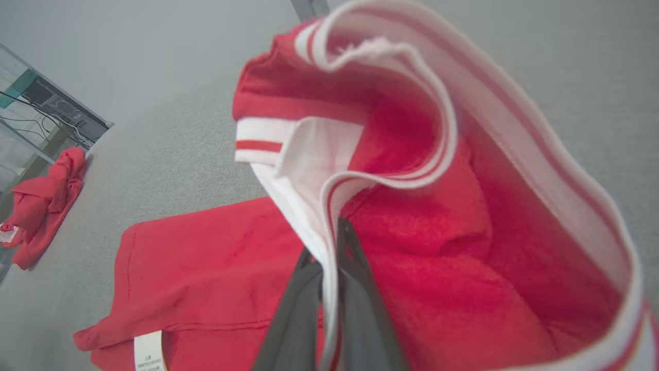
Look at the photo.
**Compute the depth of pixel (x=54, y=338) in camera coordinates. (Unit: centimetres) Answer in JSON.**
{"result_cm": 25.0}

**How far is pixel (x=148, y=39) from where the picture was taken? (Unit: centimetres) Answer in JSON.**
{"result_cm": 69.1}

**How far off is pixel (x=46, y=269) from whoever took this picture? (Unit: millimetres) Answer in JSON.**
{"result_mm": 339}

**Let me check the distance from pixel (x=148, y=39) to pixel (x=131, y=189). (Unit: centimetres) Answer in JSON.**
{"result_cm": 59.7}

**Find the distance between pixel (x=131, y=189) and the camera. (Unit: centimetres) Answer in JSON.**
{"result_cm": 33.5}

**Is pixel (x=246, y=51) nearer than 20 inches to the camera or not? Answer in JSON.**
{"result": false}

